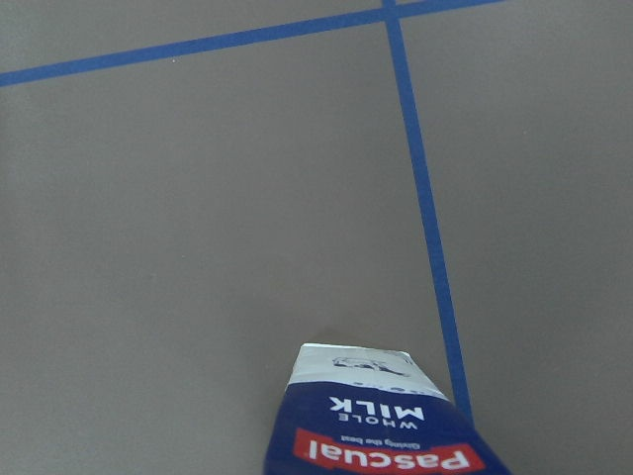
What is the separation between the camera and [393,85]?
32.5 centimetres

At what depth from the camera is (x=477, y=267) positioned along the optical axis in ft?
1.04

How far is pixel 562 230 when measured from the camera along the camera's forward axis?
317 millimetres

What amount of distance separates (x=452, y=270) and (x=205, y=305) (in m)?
0.17

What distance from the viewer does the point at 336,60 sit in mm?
327

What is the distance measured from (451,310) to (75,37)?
0.33m

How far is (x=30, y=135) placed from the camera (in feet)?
1.08

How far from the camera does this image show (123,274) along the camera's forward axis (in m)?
0.32

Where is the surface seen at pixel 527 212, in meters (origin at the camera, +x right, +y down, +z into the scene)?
(0.146, -0.019, 0.318)

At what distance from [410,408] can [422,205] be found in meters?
0.16

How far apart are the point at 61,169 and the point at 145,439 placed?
0.650ft

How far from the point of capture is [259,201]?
323 mm

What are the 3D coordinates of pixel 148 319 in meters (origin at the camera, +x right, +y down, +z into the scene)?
(-0.117, 0.055, 0.320)

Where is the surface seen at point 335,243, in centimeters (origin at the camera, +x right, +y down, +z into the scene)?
(1.3, 0.3, 32.0)

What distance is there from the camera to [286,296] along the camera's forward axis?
1.045 ft

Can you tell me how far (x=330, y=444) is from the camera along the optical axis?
0.16 metres

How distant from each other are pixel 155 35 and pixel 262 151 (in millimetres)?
116

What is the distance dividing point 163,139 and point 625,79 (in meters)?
0.33
